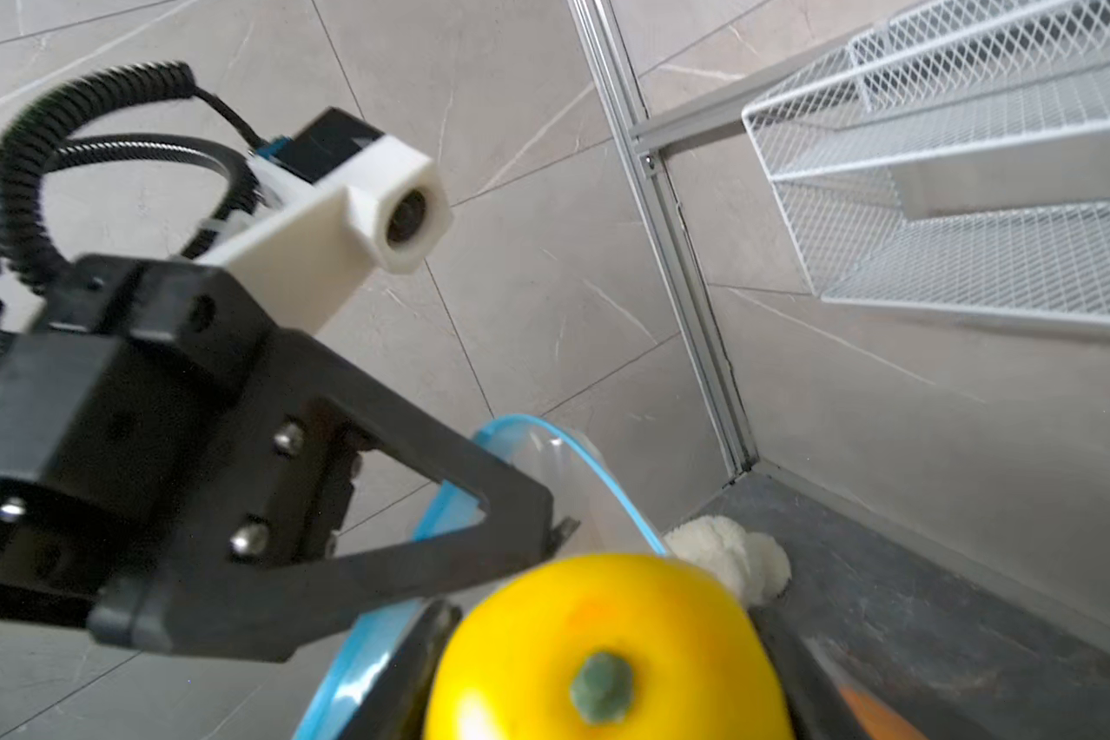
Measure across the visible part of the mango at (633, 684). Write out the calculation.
Real span ≈ 4.2 cm
Edge pixels: (433, 684), (779, 684)
Apparent span = 779 - 433 = 346 px
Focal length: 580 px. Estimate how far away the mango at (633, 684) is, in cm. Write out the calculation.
Depth = focal length × real span / apparent span = 580 × 4.2 / 346 = 7.0 cm
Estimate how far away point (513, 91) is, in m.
0.663
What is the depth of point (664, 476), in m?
0.777
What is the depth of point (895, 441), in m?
0.545
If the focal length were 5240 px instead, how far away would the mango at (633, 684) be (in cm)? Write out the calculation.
Depth = focal length × real span / apparent span = 5240 × 4.2 / 346 = 63.6 cm
